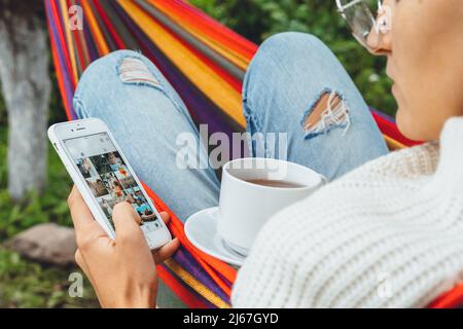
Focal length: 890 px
The overall length of the white smartphone works out to one hundred forty-nine millimetres.
The white saucer seen at [210, 236] and the white smartphone seen at [105, 176] sit about one hundred thirty millimetres from each other.
